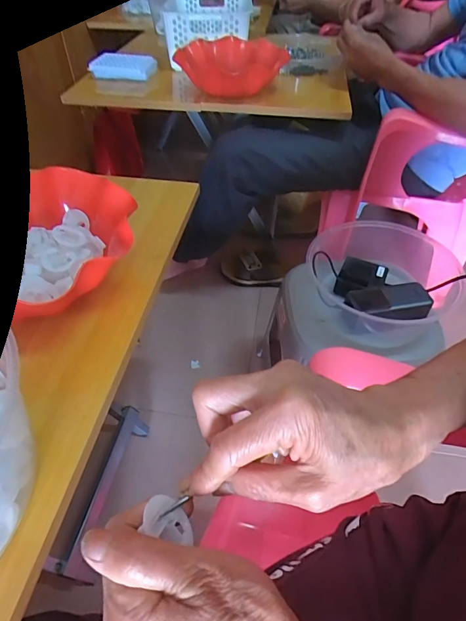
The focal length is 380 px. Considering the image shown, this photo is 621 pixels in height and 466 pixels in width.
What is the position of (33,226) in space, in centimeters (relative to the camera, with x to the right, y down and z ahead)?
(-23.3, -9.8, 44.4)

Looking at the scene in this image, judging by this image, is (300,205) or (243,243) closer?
(243,243)

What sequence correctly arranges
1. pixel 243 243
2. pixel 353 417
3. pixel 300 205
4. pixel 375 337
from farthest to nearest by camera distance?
pixel 300 205 → pixel 243 243 → pixel 375 337 → pixel 353 417

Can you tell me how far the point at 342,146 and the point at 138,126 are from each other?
99.8cm

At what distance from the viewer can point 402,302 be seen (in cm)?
59.8

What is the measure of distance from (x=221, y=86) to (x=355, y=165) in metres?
0.319

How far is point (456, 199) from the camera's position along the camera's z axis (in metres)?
0.879

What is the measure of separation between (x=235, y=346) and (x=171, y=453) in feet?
0.963

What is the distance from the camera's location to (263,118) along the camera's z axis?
0.768m

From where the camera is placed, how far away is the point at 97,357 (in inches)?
15.15

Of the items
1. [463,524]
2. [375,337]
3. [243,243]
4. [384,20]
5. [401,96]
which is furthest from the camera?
[243,243]

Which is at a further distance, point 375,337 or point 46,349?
point 375,337

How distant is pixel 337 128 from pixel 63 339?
0.675 m

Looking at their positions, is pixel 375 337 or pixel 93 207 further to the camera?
pixel 375 337

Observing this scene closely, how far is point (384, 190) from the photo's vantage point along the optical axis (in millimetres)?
862

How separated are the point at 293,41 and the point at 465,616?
3.861ft

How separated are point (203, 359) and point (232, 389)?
29.70 inches

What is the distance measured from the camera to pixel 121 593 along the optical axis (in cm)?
16.3

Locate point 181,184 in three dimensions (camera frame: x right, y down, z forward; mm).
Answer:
(-76, -184, 559)

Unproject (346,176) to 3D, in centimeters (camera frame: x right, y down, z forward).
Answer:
(25.0, -29.4, 83.6)

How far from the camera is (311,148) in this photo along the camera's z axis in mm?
776

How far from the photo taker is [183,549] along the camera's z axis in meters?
0.174

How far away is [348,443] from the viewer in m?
0.183
